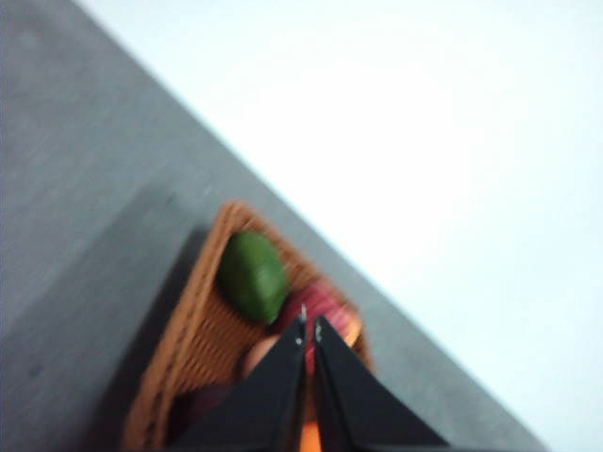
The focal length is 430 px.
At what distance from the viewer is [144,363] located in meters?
0.29

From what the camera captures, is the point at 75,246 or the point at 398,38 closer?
the point at 75,246

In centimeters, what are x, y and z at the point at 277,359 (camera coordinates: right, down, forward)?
(-0.5, 3.0, 9.8)

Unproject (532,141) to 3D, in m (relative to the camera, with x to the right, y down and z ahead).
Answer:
(0.385, -0.141, 0.711)

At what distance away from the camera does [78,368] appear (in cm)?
24.9

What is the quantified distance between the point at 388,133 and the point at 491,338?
50.5 cm

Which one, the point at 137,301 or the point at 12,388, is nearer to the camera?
the point at 12,388

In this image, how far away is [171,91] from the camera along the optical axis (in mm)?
680

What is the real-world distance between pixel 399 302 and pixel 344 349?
2.587ft

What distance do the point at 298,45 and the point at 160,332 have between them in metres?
0.49

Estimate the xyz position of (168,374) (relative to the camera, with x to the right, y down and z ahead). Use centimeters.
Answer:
(-6.4, 7.2, 21.0)

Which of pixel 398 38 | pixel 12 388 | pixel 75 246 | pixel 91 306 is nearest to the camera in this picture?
pixel 12 388

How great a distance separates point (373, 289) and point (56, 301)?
0.61 meters

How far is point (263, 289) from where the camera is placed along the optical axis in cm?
36.5

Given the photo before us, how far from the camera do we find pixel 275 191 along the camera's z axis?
2.430 feet

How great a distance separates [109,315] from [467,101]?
61.2cm

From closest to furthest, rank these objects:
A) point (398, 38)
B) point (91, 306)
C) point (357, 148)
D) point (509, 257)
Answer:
point (91, 306) < point (398, 38) < point (357, 148) < point (509, 257)

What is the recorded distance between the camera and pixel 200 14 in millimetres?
633

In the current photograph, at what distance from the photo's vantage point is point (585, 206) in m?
0.76

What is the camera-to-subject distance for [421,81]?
0.67m

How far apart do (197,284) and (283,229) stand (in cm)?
38.1

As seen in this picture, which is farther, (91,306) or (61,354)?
(91,306)

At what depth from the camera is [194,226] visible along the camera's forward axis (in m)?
0.45
